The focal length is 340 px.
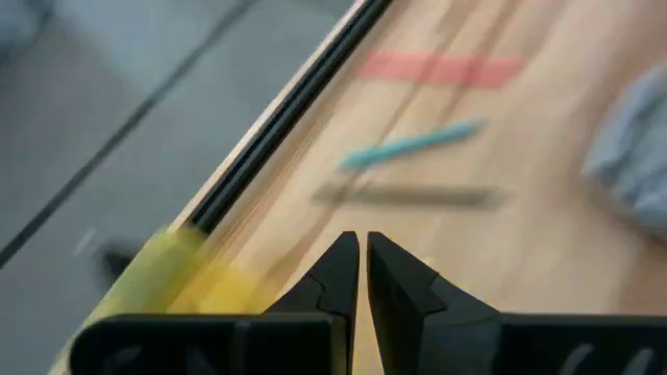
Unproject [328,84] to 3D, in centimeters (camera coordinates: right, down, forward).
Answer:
(-0.8, -12.1, 38.9)

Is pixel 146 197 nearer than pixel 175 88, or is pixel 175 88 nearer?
pixel 146 197

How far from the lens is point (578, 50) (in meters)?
0.348

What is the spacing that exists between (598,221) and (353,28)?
322 millimetres

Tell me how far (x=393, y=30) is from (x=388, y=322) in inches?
15.84

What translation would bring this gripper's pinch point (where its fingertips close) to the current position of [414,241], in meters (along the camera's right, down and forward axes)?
(0.059, 0.025, 0.186)

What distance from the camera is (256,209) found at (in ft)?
1.101

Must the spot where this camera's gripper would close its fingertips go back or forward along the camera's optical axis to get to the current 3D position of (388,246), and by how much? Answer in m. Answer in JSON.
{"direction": "back", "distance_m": 0.019}

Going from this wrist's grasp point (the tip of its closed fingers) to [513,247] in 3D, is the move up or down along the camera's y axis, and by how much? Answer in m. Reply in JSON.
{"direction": "down", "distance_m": 0.028}

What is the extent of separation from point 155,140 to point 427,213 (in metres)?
1.613

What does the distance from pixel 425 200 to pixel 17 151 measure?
2236 millimetres

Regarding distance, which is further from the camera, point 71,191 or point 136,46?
point 136,46

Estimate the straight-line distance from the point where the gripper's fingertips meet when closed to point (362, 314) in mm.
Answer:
187

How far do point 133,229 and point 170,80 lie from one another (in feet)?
2.678

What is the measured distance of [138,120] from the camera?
1670 mm

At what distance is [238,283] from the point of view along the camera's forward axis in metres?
0.307

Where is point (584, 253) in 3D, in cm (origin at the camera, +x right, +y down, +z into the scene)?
(19.9, 5.1, 26.7)

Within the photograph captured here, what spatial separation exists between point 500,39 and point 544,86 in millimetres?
78

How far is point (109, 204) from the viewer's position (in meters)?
1.480

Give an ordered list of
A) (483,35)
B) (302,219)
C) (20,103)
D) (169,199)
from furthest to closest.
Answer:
1. (20,103)
2. (169,199)
3. (483,35)
4. (302,219)

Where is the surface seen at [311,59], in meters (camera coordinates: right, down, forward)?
(-0.029, -0.154, 0.398)

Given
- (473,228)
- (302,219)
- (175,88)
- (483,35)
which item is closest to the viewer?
(473,228)

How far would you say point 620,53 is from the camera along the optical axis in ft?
1.108

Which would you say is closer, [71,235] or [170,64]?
[71,235]

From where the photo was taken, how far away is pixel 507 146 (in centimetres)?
31.8

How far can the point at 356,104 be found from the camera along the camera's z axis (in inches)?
14.53

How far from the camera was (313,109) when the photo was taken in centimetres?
37.7
